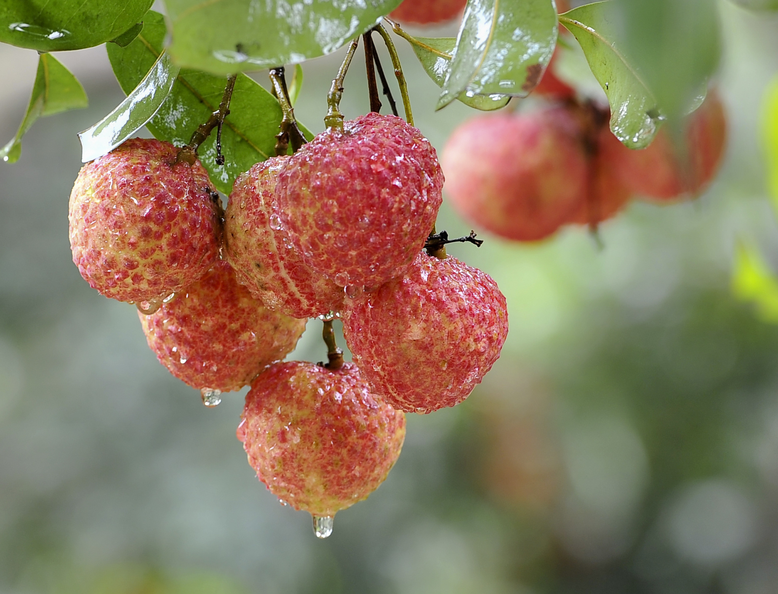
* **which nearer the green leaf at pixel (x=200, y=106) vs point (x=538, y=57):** Point (x=538, y=57).
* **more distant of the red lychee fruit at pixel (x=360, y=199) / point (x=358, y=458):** Point (x=358, y=458).
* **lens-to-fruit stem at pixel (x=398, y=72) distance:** 245 millimeters.
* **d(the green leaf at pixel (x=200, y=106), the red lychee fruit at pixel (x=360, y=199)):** 67 millimeters.
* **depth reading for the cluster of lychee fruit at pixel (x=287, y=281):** 236 millimeters.
